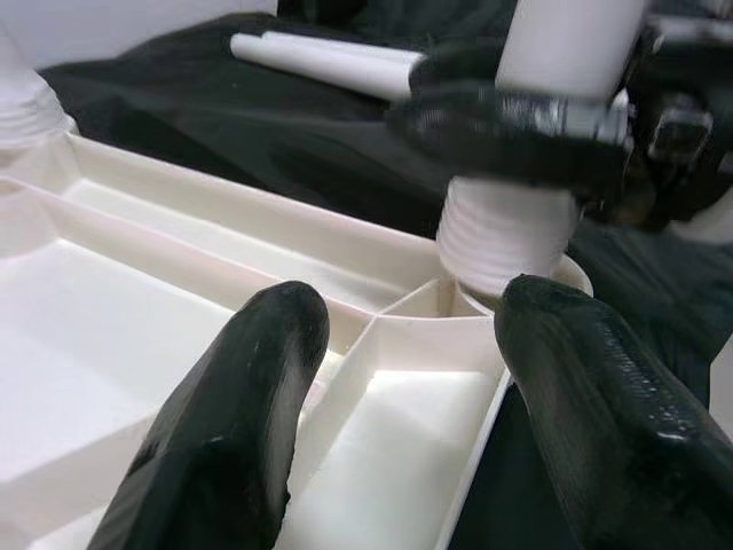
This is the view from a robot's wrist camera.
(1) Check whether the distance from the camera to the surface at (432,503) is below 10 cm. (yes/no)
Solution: No.
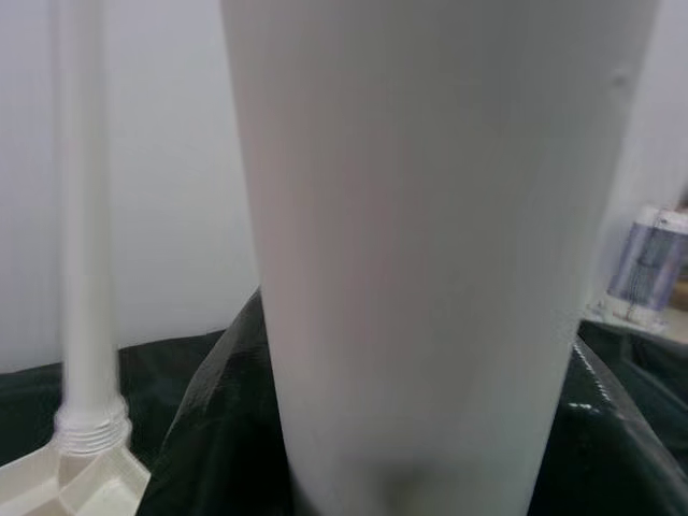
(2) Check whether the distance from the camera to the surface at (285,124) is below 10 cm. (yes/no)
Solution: Yes.
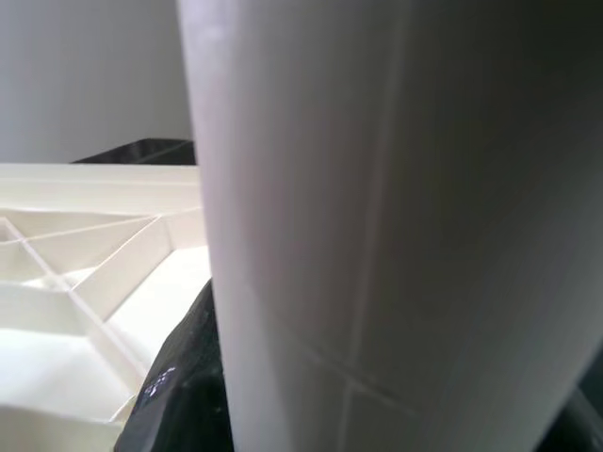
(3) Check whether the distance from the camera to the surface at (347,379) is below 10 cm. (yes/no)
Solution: Yes.
